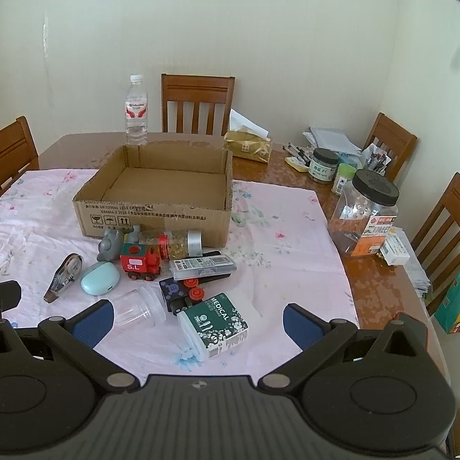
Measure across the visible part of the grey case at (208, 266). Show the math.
Actual size ≈ 8.9 cm
Edges: (170, 271), (235, 263)
Apparent size = √((235 − 170)² + (271 − 263)²) = 65 px
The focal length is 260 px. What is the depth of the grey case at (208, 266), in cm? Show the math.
Distance from the camera = focal length × actual size / apparent size = 260 × 8.9 / 65 = 35.6 cm
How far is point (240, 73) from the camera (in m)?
1.197
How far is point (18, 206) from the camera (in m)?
0.491
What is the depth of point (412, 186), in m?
0.973
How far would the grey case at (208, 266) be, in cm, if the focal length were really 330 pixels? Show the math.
Distance from the camera = focal length × actual size / apparent size = 330 × 8.9 / 65 = 45.2 cm
